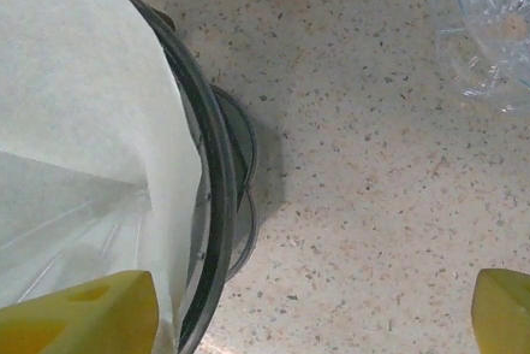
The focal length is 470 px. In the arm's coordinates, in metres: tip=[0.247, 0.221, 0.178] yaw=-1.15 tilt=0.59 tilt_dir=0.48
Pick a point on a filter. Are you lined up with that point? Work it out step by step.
Filter: at (29, 90)
Spot straight below the gripper: (325, 223)
Gap right in the image ≈ -0.067 m
Gap up in the image ≈ 0.043 m
Image right, in the arm's axes = (cos(yaw), sin(yaw)) = (cos(-1.15), sin(-1.15)) = (0.408, -0.913)
Image up, in the arm's axes = (-sin(yaw), cos(yaw)) = (0.913, 0.408)
Move = gap right × image right + gap up × image up = -0.067 × (0.408, -0.913) + 0.043 × (0.913, 0.408) = (0.012, 0.079) m
Target = tip + move = (0.247, 0.221) + (0.012, 0.079) = (0.259, 0.300) m
Distance to move = √(0.012² + 0.079²) = 0.080 m
Lined up (within 0.02 m)? 0.080 ≥ 0.02, so no
